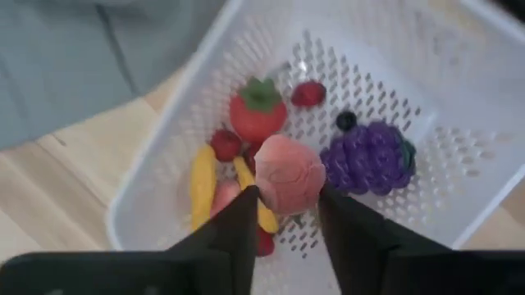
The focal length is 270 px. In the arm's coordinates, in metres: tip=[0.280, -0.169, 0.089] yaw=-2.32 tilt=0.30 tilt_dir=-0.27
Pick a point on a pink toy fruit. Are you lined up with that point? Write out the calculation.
Pink toy fruit: at (289, 173)
Spot straight below the gripper: (289, 193)
Gap right in the picture: about 0.000 m
Gap up in the picture: about 0.011 m
Picture right, in the arm's axes = (cos(yaw), sin(yaw)) = (cos(-2.32), sin(-2.32)) = (-0.681, -0.732)
Picture up, in the arm's axes = (-sin(yaw), cos(yaw)) = (0.732, -0.681)
Move = gap right * picture right + gap up * picture up = 0.000 * (-0.681, -0.732) + 0.011 * (0.732, -0.681) = (0.008, -0.007) m
Target = tip + move = (0.280, -0.169) + (0.008, -0.007) = (0.288, -0.176) m
Length of the move = sqrt(0.008^2 + (-0.007)^2) = 0.011 m
Lined up (within 0.02 m)? 0.011 < 0.02, so yes
